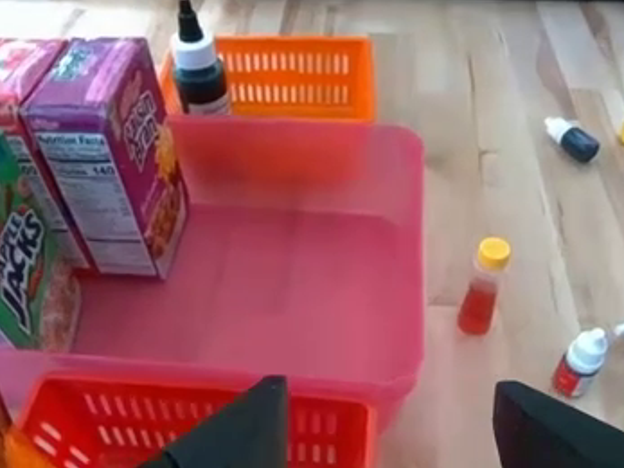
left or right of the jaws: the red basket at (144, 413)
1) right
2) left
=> 2
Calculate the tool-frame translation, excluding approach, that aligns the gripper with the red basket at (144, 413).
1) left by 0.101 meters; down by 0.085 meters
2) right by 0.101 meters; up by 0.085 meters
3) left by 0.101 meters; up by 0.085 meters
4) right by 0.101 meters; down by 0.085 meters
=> 1
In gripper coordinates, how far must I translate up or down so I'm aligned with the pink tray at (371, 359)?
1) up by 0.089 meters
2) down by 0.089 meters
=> 2
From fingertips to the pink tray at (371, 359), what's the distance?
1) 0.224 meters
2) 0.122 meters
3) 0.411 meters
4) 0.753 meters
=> 1
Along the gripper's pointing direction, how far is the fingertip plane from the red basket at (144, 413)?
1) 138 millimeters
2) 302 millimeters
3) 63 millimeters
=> 1
